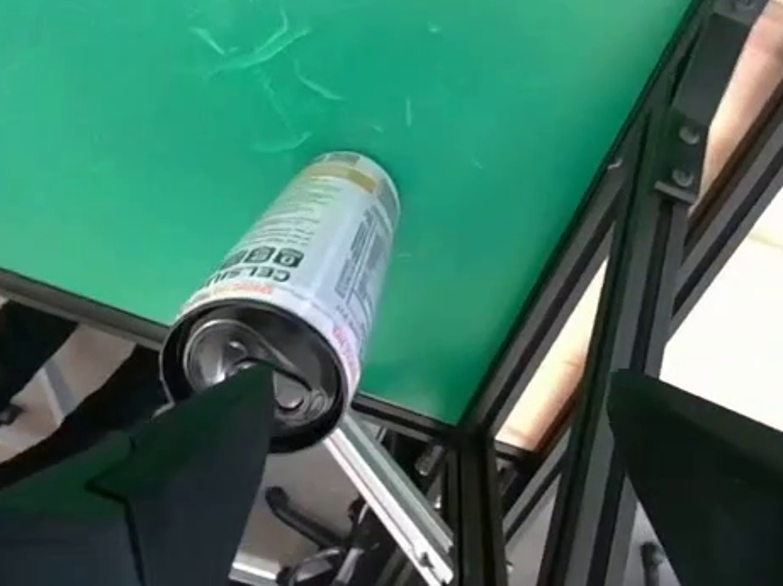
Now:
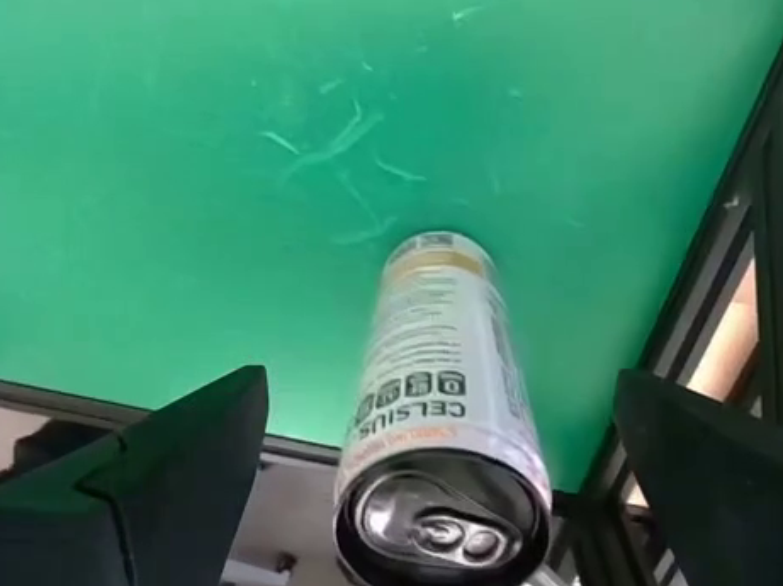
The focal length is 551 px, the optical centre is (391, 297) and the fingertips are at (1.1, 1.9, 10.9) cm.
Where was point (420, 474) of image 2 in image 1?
[243, 326]
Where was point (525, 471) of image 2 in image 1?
[330, 336]
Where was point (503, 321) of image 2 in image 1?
[377, 235]
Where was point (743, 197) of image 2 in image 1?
[624, 160]
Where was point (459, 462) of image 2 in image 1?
[277, 320]
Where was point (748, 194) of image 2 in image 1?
[628, 158]
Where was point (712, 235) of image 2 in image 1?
[595, 194]
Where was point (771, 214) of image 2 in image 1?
[639, 177]
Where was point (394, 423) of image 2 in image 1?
[225, 280]
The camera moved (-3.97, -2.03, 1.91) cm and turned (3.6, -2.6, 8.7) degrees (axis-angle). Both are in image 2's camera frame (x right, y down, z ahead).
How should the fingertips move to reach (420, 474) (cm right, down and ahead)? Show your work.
Same point in image 1: (243, 326)
Lens distortion: small
With the camera's turn undone = (243, 326) rotated by (-3.6, 2.6, -8.7) degrees = (277, 380)
Shift in x = 277 − 420 = -143 px
Pixels from centre = 277 − 391 = -114 px
Depth = (focal length × move right − pixels from centre × move ahead) / shift = (551 × (-3.97) − (-114) × 1.91) / (-143) = (-2187.47 − (-217.74)) / (-143) = -1969.73 / (-143) = 13.8 cm
Right of the camera = (x − centre x) × depth / focal length = (420 − 391) × 13.8 / 551 = 0.7 cm
Down from the camera = (y − centre y) × depth / focal length = (474 − 297) × 13.8 / 551 = 4.4 cm
From the fingertips = (right, down, depth) − fingertips = (0.7, 4.4, 13.8) − (1.1, 1.9, 10.9) = (-0.4, 2.5, 2.9) cm
If I closed now, would that point be between the fingertips? no
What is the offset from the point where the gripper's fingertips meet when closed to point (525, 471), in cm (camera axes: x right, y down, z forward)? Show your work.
Same point in image 1: (330, 336)
Lens distortion: small
With the camera's turn undone = (330, 336) rotated by (-3.6, 2.6, -8.7) degrees = (364, 378)
Shift in x = 364 − 525 = -161 px
Pixels from centre = 364 − 391 = -27 px
Depth = (focal length × move right − pixels from centre × move ahead) / shift = (551 × (-3.97) − (-27) × 1.91) / (-161) = (-2187.47 − (-51.57)) / (-161) = -2135.9 / (-161) = 13.3 cm
Right of the camera = (x − centre x) × depth / focal length = (525 − 391) × 13.3 / 551 = 3.2 cm
Down from the camera = (y − centre y) × depth / focal length = (471 − 297) × 13.3 / 551 = 4.2 cm
From the fingertips = (right, down, depth) − fingertips = (3.2, 4.2, 13.3) − (1.1, 1.9, 10.9) = (2.1, 2.3, 2.4) cm
If I closed now, would that point be between the fingertips? no
